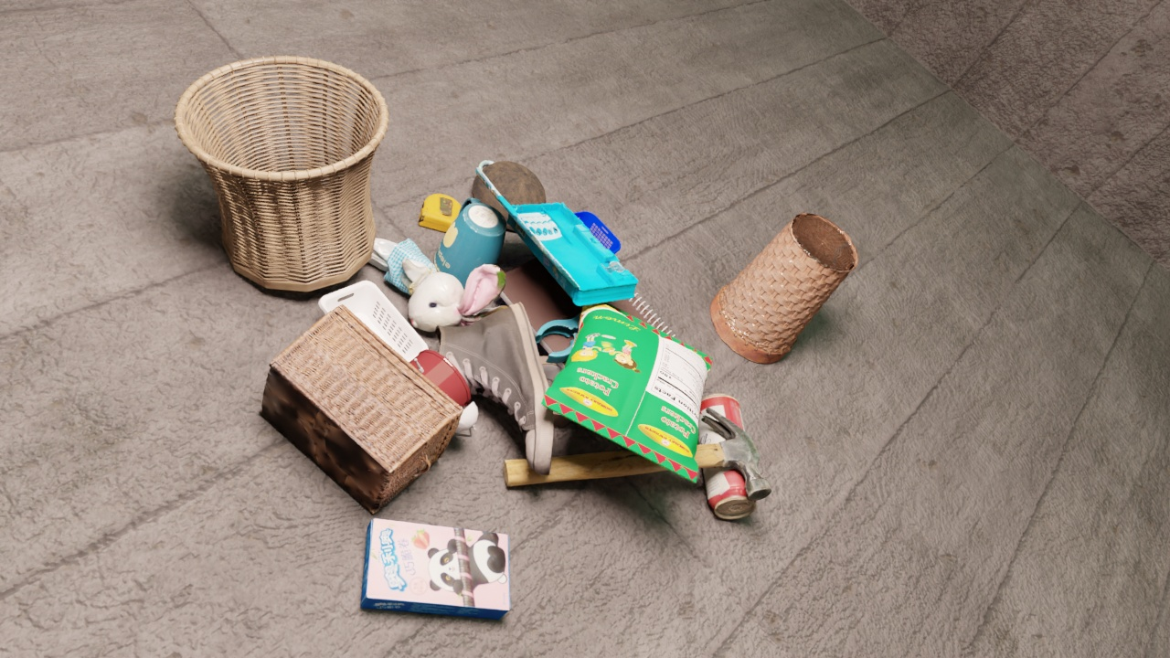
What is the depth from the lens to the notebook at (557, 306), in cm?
116.9
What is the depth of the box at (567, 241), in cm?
112.7
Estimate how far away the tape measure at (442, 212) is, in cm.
123.9
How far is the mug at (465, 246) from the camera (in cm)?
117.7
